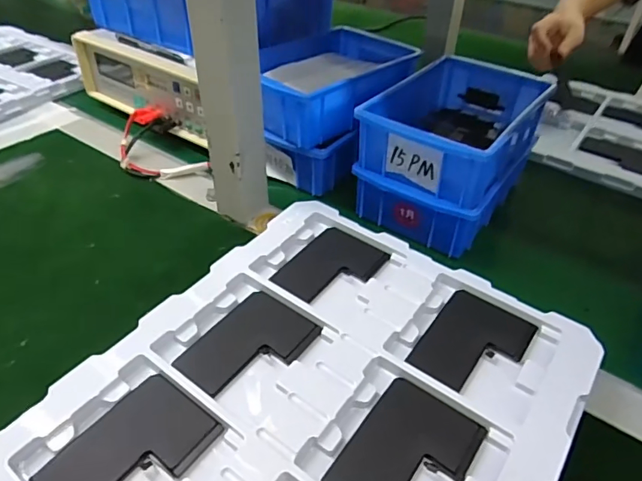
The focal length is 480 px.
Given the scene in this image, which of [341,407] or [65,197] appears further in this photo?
[65,197]

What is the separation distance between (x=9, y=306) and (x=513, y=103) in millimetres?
546

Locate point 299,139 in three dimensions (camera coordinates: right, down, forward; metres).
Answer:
(-0.023, -0.105, 0.493)

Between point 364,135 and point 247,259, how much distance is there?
166 millimetres

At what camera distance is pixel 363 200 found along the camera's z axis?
506 millimetres

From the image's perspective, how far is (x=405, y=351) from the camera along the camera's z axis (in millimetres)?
347

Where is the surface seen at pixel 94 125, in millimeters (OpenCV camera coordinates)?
(-323, -164, 683)

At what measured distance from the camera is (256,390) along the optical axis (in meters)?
0.318

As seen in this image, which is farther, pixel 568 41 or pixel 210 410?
pixel 568 41

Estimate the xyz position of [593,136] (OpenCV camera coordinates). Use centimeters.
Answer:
(39.3, -15.0, 69.1)

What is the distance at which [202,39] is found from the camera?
39.1cm

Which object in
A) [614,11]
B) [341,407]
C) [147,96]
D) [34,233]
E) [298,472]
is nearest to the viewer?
[298,472]

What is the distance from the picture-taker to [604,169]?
613mm

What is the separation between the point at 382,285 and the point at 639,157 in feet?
1.547

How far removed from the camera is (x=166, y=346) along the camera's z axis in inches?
13.41

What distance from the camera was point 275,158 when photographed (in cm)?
55.5

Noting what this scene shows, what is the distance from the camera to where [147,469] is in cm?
28.2

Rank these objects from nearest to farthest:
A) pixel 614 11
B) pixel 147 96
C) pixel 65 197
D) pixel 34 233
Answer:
1. pixel 34 233
2. pixel 65 197
3. pixel 147 96
4. pixel 614 11

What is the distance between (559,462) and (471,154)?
0.768 ft

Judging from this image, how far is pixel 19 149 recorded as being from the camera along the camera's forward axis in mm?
611

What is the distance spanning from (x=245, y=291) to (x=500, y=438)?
209 millimetres

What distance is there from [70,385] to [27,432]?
34mm
